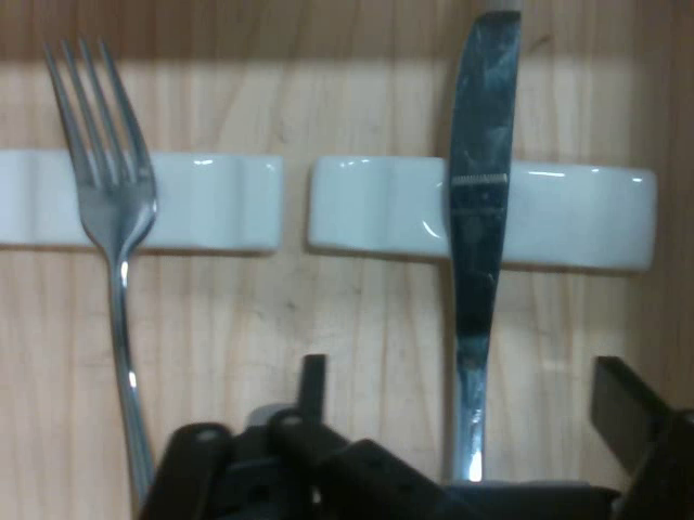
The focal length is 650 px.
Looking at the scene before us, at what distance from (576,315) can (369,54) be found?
0.119 meters

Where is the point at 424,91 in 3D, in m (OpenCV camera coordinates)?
(0.027, -0.060, 0.235)

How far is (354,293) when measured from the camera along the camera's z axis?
23.9 centimetres

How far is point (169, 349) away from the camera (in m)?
0.244

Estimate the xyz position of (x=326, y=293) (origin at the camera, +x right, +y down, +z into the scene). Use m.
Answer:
(-0.008, 0.012, 0.239)

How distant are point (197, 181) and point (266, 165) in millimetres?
25

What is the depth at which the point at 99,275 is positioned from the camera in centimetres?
24.5

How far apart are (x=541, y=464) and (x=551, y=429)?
1.3cm

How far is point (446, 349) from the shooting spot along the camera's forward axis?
0.237 meters

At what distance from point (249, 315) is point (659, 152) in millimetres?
156

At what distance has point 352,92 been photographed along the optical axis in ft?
0.774

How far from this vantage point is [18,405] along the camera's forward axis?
0.249 meters

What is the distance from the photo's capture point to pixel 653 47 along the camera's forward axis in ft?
0.747

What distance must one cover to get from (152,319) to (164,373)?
21mm

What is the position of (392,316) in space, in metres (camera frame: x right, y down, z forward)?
(0.016, 0.021, 0.238)

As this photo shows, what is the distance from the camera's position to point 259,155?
0.237 m

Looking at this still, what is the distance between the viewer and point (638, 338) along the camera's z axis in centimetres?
23.2

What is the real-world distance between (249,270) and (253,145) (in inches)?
1.80
